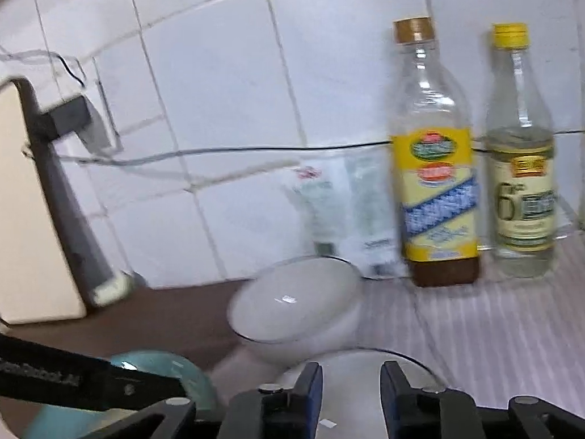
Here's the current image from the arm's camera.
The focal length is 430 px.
Looking at this photo, is the bowl seen at <300, 308> or the yellow-labelled bottle seen at <429, 116> farther from where the picture was taken? Return JSON.
=> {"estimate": "bowl"}
What's the actual width across the yellow-labelled bottle seen at <429, 116>? I need it in inches. Return JSON.
=> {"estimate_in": 2.8}
